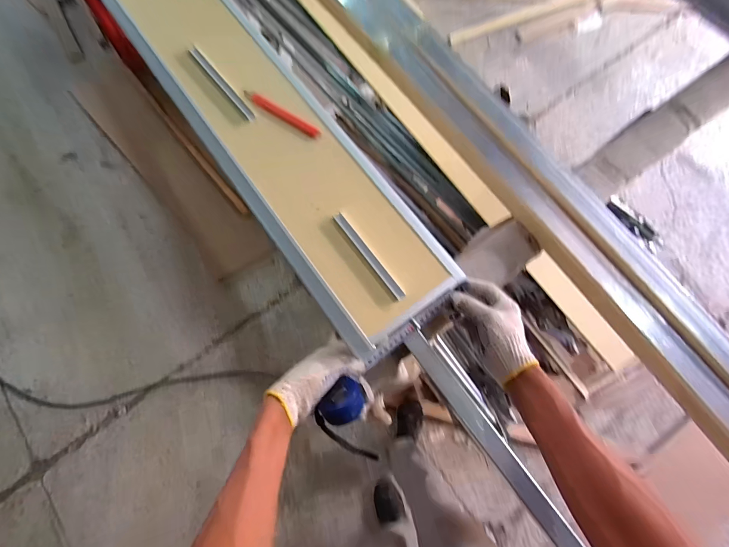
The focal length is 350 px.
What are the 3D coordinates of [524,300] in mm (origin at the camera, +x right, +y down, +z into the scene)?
(516, 88, 1119)

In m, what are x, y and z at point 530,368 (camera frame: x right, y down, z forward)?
(0.212, 0.121, 0.441)

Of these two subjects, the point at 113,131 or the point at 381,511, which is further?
the point at 113,131

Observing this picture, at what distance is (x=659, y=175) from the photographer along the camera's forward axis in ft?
5.298

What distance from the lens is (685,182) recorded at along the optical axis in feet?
5.301

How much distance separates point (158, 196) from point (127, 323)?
62.5cm

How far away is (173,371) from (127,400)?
0.208 m

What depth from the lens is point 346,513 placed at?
1281mm

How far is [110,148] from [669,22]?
9.775ft

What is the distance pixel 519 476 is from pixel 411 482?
407mm

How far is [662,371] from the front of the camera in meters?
0.535

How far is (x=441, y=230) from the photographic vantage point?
1.188 metres

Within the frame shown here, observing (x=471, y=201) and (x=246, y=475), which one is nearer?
(x=246, y=475)

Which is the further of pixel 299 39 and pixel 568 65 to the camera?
pixel 568 65

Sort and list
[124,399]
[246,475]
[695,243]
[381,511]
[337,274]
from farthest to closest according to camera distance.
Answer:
[695,243], [124,399], [381,511], [337,274], [246,475]

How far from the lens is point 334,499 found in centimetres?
129.0

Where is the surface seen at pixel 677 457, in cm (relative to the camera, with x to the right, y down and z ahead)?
(118.7, 69.6, 131.4)

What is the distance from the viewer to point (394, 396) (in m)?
1.328

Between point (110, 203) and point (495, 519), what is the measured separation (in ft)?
6.783

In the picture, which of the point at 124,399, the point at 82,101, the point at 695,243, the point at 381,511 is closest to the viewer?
the point at 381,511

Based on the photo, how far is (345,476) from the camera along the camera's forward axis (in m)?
1.303

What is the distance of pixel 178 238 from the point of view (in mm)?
1526

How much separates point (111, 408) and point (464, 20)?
251.0 centimetres
